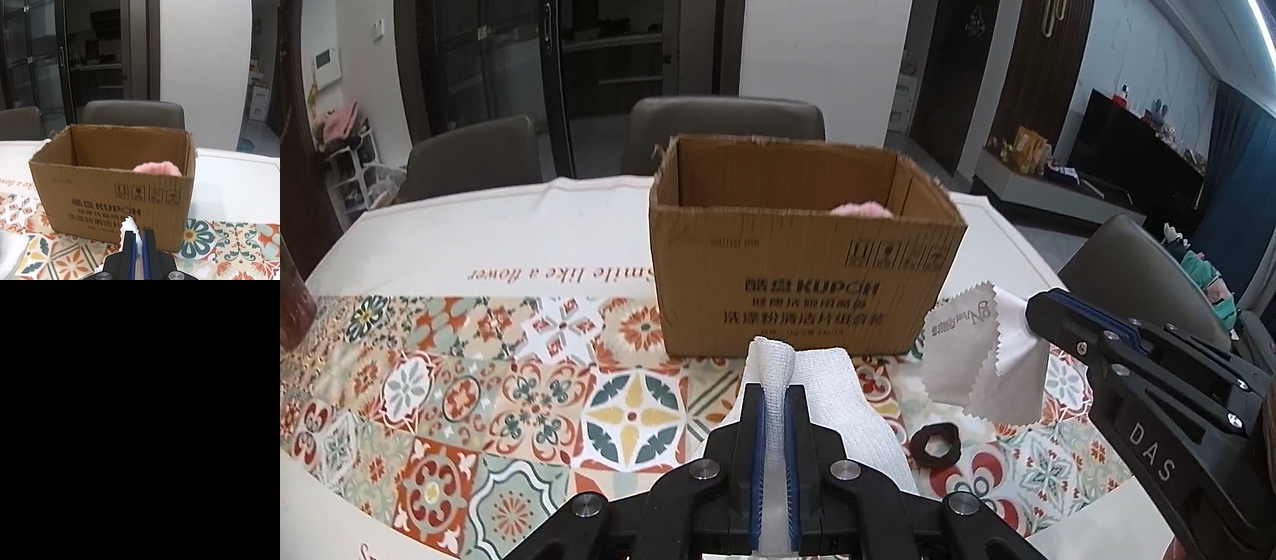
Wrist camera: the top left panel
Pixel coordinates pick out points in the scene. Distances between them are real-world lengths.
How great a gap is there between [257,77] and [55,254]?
386.9 centimetres

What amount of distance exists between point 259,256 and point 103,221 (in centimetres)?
26.9

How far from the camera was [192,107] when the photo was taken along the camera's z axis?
137.5 cm

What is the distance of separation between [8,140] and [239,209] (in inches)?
34.98

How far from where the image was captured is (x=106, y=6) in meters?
2.94

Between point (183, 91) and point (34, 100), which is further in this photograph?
point (34, 100)

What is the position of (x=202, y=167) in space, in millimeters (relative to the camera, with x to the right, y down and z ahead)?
(163, 69, 519)

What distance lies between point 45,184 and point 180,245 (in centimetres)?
22.3

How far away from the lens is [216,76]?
4.103 feet

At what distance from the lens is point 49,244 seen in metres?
0.30

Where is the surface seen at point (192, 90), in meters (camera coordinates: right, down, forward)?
(0.344, -0.343, 1.326)

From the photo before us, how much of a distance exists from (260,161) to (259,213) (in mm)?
242

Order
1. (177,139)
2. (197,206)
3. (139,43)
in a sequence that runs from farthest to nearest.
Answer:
(139,43) → (197,206) → (177,139)

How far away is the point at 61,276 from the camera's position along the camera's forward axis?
0.24 meters

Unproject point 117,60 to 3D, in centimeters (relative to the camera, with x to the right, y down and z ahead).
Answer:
(-38.7, -141.8, 346.4)

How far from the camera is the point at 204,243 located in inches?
11.90

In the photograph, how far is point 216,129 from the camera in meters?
1.40

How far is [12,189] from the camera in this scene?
0.44m

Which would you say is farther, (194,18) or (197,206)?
(194,18)

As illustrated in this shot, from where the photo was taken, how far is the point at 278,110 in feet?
8.61

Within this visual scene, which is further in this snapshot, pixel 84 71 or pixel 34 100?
pixel 84 71

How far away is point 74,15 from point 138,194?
3.82 meters

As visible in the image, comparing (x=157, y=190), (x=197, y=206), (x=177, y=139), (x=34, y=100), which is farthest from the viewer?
(x=34, y=100)
